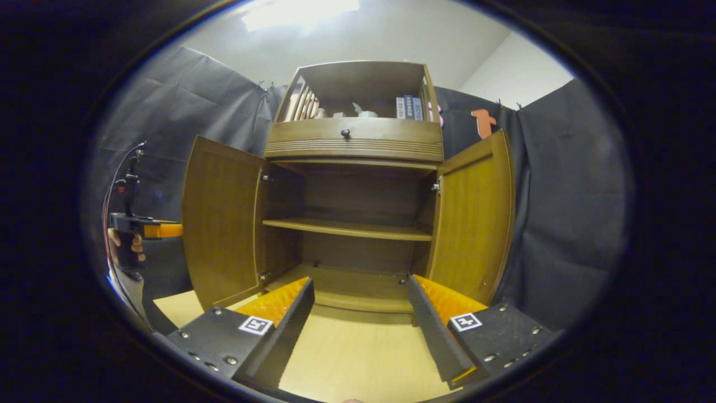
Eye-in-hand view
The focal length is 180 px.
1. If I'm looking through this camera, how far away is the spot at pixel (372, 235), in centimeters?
48.8
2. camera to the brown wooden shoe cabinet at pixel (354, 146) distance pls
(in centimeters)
48.6
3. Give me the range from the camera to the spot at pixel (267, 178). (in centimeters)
51.8
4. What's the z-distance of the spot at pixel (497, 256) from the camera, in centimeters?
18.8
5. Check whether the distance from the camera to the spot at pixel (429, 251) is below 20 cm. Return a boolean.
False
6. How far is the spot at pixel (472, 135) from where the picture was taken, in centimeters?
83.0
